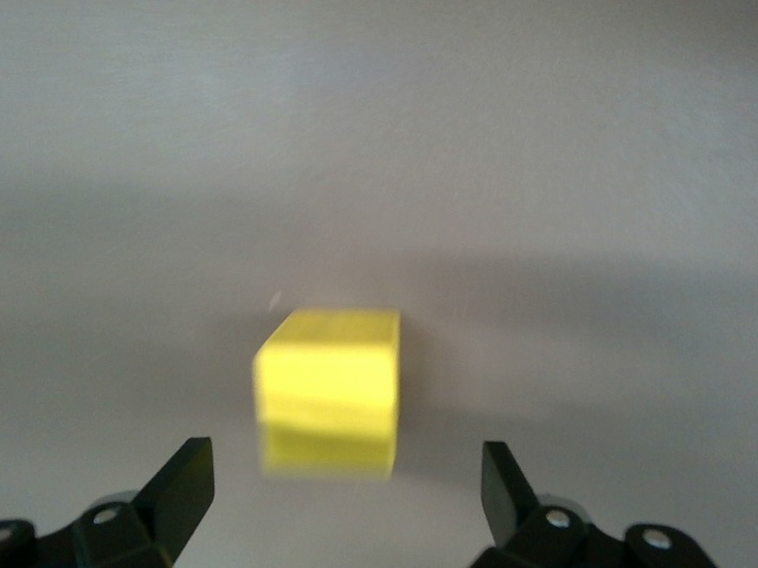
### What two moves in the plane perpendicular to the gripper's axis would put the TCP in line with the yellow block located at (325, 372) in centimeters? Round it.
Left 1 centimetre and up 3 centimetres.

